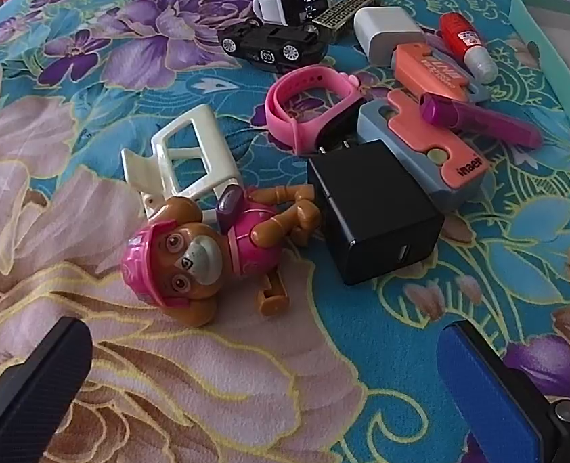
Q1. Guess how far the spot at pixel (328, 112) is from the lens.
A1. 201 millimeters

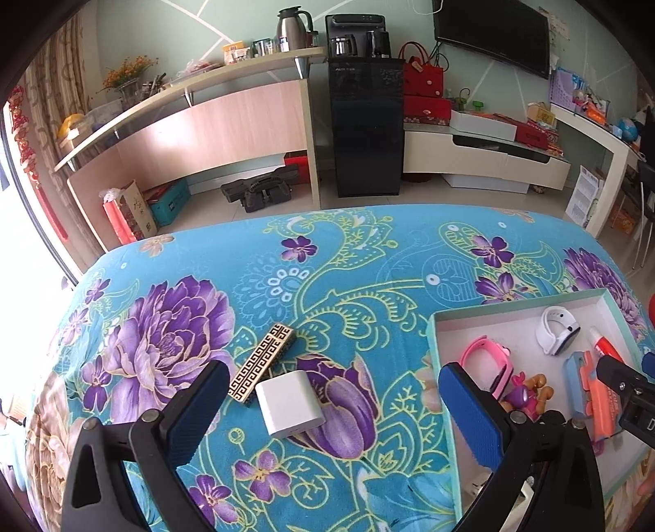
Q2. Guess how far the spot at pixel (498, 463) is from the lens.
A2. 51 millimeters

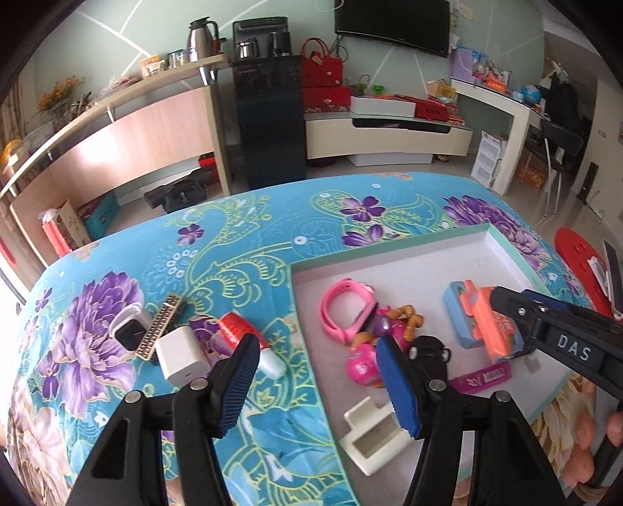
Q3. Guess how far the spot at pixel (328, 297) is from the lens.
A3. 223 millimeters

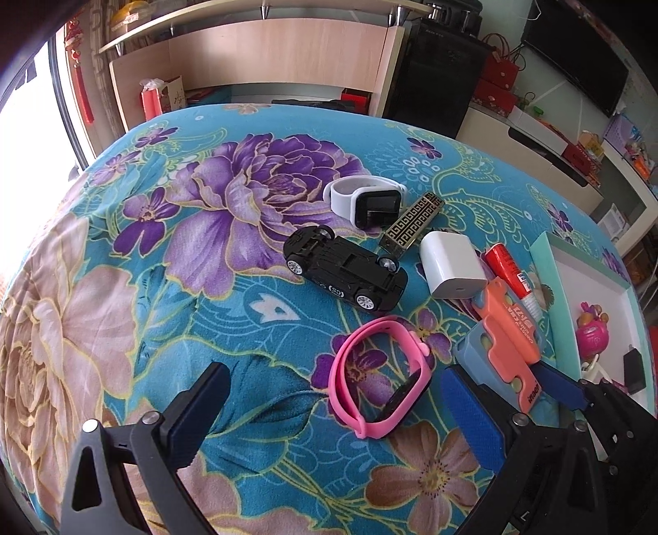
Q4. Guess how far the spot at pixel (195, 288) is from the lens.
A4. 145 millimeters

